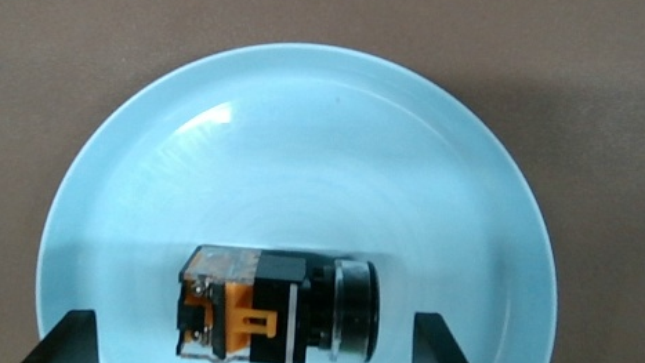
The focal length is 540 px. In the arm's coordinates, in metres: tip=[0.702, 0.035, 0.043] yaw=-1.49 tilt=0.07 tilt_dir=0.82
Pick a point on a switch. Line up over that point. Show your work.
Switch: at (274, 308)
Spot straight below the gripper: (259, 327)
Gap right in the image ≈ 0.005 m
Gap up in the image ≈ 0.007 m
Image right, in the arm's axes = (cos(yaw), sin(yaw)) = (cos(-1.49), sin(-1.49)) = (0.081, -0.997)
Image up, in the arm's axes = (-sin(yaw), cos(yaw)) = (0.997, 0.081)
Move = gap right × image right + gap up × image up = 0.005 × (0.081, -0.997) + 0.007 × (0.997, 0.081) = (0.007, -0.004) m
Target = tip + move = (0.702, 0.035) + (0.007, -0.004) = (0.709, 0.031) m
Distance to move = √(0.007² + (-0.004)²) = 0.008 m
Already lined up (within 0.02 m)? 0.008 < 0.02, so yes
